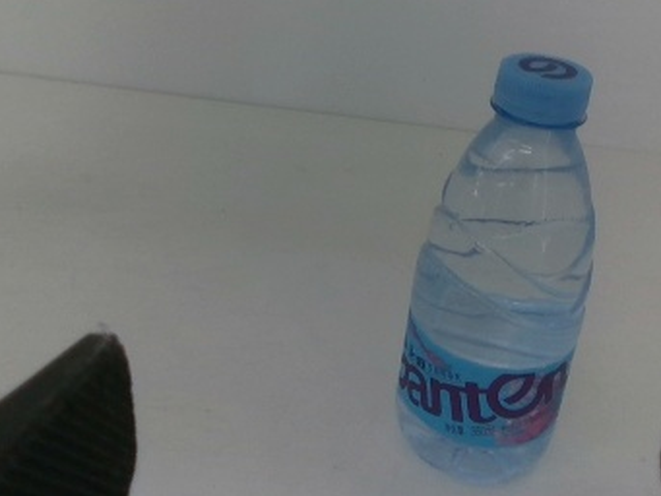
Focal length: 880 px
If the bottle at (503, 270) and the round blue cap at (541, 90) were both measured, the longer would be the bottle.
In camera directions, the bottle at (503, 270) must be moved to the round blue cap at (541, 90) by 1 cm right, 6 cm up and 2 cm back.
